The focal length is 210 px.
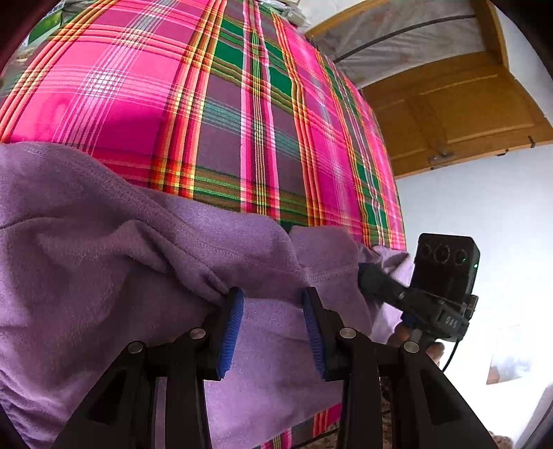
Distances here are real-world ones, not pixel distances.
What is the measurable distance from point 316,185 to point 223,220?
13.8 cm

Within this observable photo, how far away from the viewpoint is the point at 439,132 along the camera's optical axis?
3.044 ft

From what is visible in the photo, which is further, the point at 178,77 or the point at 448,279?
the point at 448,279

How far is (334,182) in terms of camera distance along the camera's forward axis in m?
0.26

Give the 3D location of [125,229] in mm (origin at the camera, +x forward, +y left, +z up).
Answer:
(81, 70, 4)

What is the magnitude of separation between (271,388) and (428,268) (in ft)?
0.66

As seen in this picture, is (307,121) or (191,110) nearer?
(191,110)

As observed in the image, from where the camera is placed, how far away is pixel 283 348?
5.51 inches

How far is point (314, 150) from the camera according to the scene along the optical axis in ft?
0.78

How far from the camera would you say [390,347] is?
70mm

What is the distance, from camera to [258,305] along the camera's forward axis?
0.13m

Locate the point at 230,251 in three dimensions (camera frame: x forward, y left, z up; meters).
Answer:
(0.117, 0.025, -0.008)

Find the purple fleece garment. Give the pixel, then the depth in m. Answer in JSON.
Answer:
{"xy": [104, 263], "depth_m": 0.072}

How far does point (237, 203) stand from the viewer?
0.15 m

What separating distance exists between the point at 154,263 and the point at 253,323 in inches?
2.81

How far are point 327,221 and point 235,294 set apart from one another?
0.15 metres

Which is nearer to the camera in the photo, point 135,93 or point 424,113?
point 135,93

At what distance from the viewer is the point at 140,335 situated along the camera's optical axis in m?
0.08
